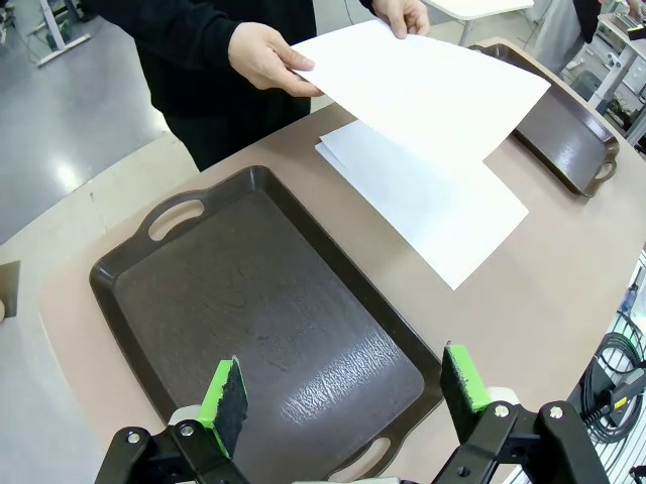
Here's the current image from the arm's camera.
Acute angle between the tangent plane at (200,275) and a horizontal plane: 1°
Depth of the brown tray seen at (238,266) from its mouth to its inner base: 0.7 in
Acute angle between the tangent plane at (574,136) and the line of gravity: 90°
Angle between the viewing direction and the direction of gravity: 24°
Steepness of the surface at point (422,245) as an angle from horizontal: 0°
